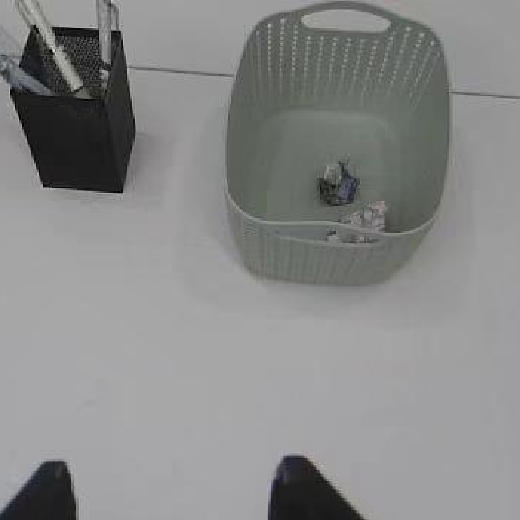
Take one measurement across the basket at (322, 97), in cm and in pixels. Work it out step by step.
Actual span: about 15.9 cm
Opposite edges: (227, 139), (447, 147)
Span in pixels = sqrt((447 - 227)^2 + (147 - 139)^2) = 220 px
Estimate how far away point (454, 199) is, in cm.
59.6
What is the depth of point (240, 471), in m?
0.506
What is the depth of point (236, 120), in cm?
56.3
